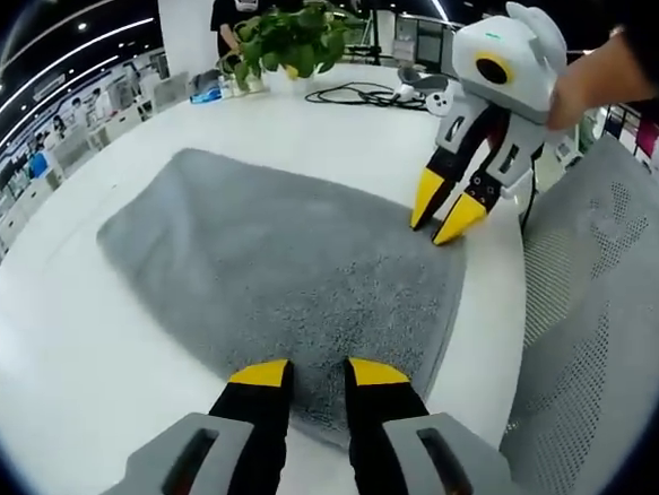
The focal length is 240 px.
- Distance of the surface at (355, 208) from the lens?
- 20.3 cm.
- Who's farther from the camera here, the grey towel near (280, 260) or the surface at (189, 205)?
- The surface at (189, 205).
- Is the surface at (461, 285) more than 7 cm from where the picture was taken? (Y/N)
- Y.
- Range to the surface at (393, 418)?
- 6.0 cm.
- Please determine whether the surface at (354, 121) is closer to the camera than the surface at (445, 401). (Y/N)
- N.
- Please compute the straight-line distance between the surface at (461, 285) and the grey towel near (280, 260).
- 13.6 cm.
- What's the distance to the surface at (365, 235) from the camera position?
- 18.3 cm.
